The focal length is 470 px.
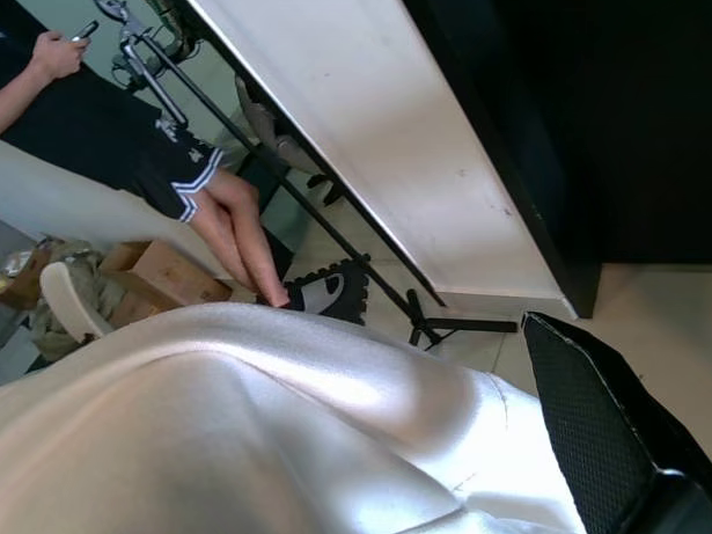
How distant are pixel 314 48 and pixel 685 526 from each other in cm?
71.8

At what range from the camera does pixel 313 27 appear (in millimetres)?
649

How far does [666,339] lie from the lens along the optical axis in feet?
2.889

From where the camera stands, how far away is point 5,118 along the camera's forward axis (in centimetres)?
107.0

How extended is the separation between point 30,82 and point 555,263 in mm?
1255

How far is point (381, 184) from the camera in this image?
878 millimetres

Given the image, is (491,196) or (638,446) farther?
(491,196)

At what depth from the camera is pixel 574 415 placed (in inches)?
3.42

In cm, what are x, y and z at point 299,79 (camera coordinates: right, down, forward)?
(-9.2, -30.2, 74.5)

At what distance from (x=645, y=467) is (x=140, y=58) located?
0.946 metres

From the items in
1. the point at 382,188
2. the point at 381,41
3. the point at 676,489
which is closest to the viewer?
the point at 676,489

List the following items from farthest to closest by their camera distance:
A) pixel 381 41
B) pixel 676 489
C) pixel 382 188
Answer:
pixel 382 188 → pixel 381 41 → pixel 676 489

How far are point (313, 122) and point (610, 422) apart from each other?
2.613 feet

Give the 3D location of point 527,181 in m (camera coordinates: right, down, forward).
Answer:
(0.295, -0.148, 0.806)

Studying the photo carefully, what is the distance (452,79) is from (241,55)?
34.0 cm

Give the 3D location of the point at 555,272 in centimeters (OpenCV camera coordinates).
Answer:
(39.5, 1.1, 93.0)

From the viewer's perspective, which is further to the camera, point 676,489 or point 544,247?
point 544,247

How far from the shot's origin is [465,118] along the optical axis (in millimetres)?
709

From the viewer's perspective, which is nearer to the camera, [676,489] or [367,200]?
[676,489]

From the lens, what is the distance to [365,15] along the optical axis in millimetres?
610

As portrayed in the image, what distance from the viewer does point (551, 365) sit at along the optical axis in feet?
0.318

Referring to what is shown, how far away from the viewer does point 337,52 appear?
67.0cm

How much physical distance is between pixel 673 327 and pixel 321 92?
30.57 inches
